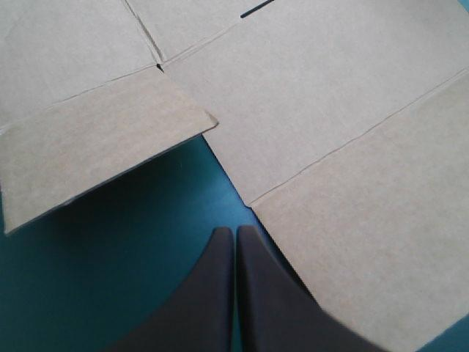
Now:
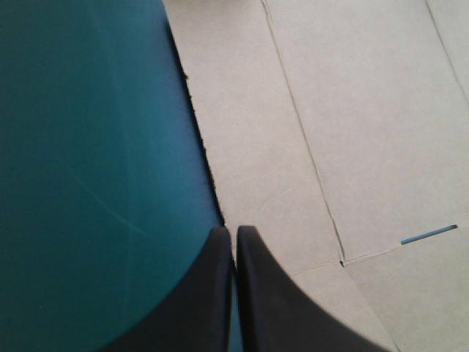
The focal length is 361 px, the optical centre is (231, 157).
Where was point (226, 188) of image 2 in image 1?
out of view
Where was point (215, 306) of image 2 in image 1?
on the gripper
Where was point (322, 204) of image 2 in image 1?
out of view
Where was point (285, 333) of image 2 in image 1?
on the gripper
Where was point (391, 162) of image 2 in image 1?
out of view
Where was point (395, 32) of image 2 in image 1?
out of view
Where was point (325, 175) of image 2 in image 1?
out of view
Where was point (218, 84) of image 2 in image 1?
out of view
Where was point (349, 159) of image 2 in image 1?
out of view
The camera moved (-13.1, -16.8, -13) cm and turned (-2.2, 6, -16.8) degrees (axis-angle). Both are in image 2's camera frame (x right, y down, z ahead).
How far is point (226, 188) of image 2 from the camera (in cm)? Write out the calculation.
In image 1: out of view, so can't triangulate
Depth by eye ≈ 31.8 cm
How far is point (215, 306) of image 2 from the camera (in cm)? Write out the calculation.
In image 1: it moves with the camera, so can't triangulate
Depth by eye ≈ 7.3 cm
